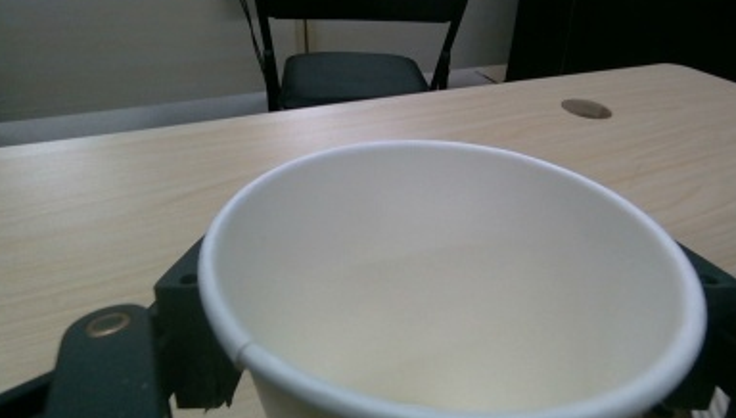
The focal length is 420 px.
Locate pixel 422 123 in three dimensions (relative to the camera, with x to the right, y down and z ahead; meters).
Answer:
(0.049, -0.076, 0.370)

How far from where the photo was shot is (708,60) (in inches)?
39.85

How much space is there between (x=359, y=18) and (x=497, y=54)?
1001 mm

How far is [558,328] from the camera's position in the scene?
3.40 inches

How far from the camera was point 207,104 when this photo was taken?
136.1cm

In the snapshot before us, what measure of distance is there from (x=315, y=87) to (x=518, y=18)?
2.396ft

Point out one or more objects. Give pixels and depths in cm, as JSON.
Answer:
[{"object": "cup", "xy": [455, 288], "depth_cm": 10.0}]

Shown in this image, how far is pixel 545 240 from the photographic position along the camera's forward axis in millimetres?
91

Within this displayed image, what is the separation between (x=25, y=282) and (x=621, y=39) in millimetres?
1467

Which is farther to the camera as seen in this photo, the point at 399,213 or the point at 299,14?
the point at 299,14

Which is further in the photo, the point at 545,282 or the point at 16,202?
the point at 16,202

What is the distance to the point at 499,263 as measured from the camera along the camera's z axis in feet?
0.316

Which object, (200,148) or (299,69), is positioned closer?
(200,148)

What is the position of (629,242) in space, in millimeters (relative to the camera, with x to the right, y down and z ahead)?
(49, 6, 76)

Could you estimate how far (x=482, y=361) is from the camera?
9.8cm

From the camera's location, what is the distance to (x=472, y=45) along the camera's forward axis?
161.7 cm

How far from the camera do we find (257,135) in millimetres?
342

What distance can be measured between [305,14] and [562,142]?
680mm
